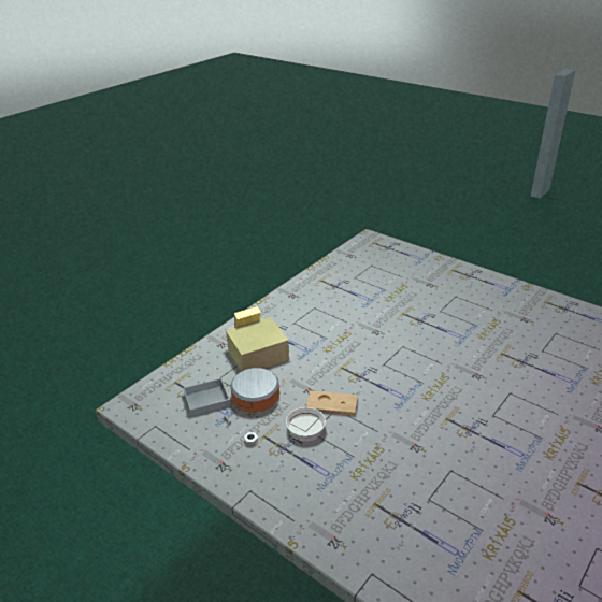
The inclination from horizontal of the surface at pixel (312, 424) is 1°.
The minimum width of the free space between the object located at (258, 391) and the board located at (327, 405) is 5.1 centimetres.
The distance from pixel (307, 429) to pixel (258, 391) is 10.8 centimetres.
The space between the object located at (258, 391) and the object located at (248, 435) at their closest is 5.2 centimetres.
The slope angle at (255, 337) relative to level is 0°.
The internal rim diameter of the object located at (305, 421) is 6.3 centimetres.
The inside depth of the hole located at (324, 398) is 0.6 centimetres.
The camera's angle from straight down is 56°.
